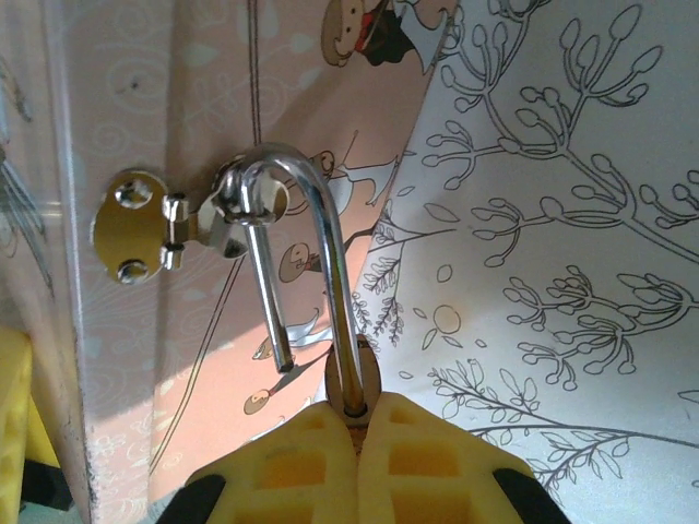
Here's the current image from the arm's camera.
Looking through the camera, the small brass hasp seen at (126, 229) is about 7.1 centimeters away.
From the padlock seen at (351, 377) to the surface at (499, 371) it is 4.9 centimeters.
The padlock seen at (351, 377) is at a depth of 8.8 centimeters.
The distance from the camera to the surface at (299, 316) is 12.7 centimeters.
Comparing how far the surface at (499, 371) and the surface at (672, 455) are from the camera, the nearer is the surface at (672, 455).
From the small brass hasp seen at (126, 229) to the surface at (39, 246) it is 3.0 centimeters.
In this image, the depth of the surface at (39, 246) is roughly 8.6 centimeters.
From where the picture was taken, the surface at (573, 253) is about 9.6 centimeters away.
